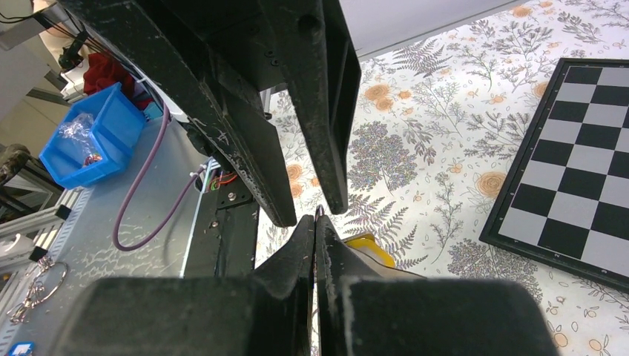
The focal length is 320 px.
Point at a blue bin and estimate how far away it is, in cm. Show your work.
Position in the image: (119, 118)
Edges: (48, 170), (139, 110)
Size in the image = sqrt((139 - 48)^2 + (170 - 110)^2) = 109 px
Physical size: about 25.1 cm
Distance = focal length * physical size / size in the image = 320 * 25.1 / 109 = 73.7 cm
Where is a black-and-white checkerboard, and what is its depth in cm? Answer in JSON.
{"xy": [558, 222], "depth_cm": 32.6}
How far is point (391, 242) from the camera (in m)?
0.402
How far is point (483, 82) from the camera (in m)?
0.510
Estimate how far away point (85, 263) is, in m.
0.599
